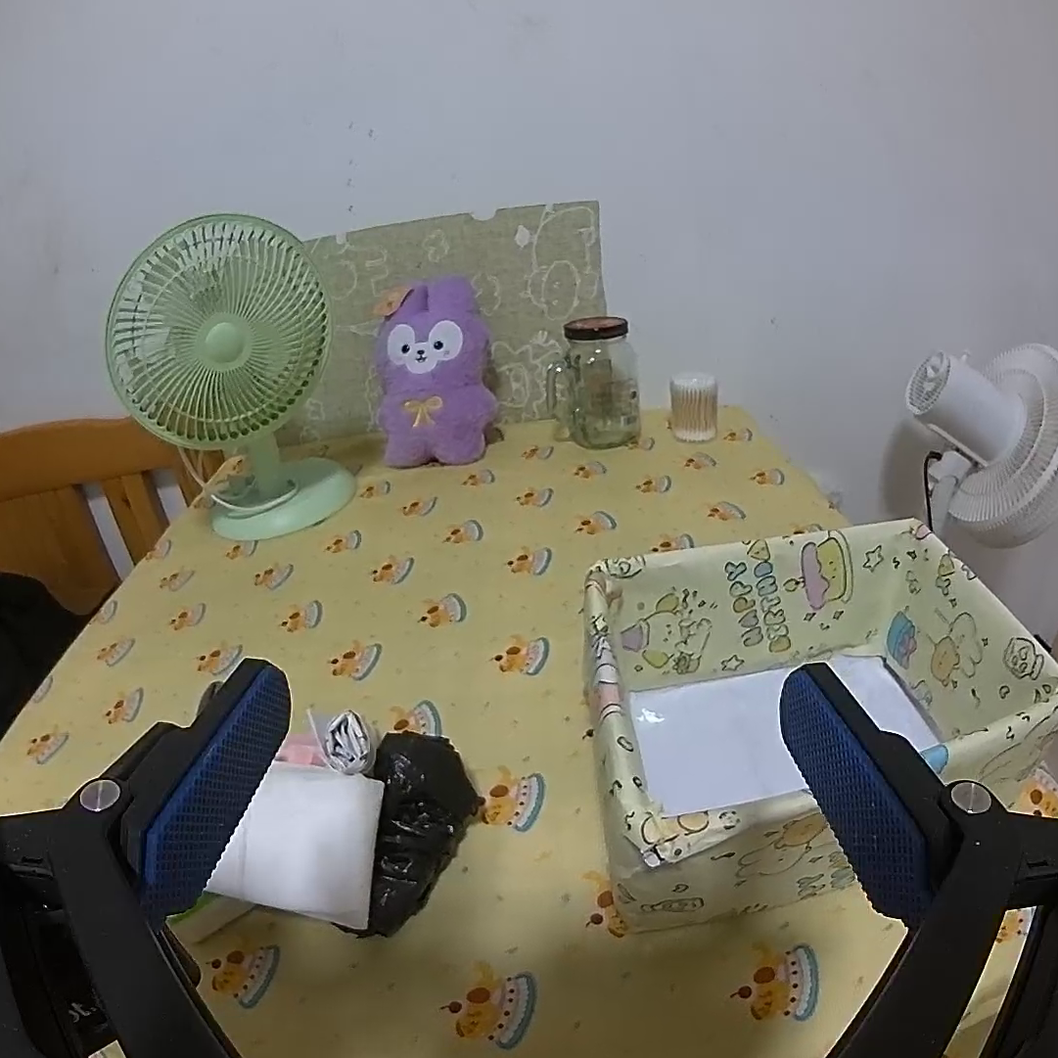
1. Is the white fan at x=1019, y=420 lost if only the left half of the frame is kept?
(a) yes
(b) no
a
2. If a divider were set up midway between the white fan at x=1019, y=420 and the green fan at x=220, y=327, which compartment would the white fan at x=1019, y=420 end up in, from the camera's view: left or right?
(a) right
(b) left
a
3. Which side should I shove the box at x=883, y=592 from, right or left, so it slides out of the frame across the more distant side edge?
(a) right
(b) left
a
4. A vertical line sweeps across the photo from right to left. Which does it reach last, the purple plush at x=432, y=348 or the green fan at x=220, y=327?
(a) the purple plush
(b) the green fan
b
